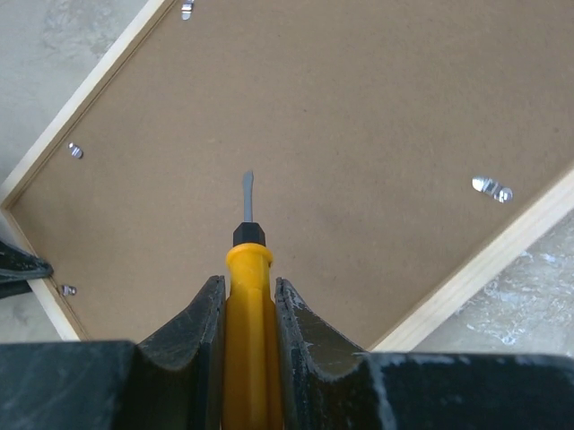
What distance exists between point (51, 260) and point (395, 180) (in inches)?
11.78

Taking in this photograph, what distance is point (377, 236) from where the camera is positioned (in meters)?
0.26

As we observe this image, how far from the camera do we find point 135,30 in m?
0.34

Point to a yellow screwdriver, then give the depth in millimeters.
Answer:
[248,331], 90 millimeters

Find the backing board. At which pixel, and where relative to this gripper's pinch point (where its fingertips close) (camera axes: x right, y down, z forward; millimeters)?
[355, 133], offset (59, -83, 122)

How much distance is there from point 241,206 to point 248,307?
0.590ft

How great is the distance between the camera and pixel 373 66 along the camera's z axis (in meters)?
0.28

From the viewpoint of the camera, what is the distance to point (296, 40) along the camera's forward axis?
29.1 cm

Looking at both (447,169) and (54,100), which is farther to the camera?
(54,100)

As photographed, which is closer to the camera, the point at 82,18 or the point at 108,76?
the point at 108,76

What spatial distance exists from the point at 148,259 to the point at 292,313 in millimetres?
226

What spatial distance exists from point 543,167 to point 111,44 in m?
0.36

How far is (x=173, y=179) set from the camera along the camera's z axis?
302mm

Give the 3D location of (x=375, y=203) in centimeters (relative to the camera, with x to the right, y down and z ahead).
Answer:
(5.7, -0.7, 25.9)

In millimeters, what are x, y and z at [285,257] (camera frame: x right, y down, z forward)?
(-2, 29, 270)

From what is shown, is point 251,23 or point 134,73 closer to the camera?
point 251,23

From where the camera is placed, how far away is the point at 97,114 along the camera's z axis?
33.4 centimetres

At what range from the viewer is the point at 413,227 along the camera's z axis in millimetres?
251

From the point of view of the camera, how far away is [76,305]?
0.32 meters
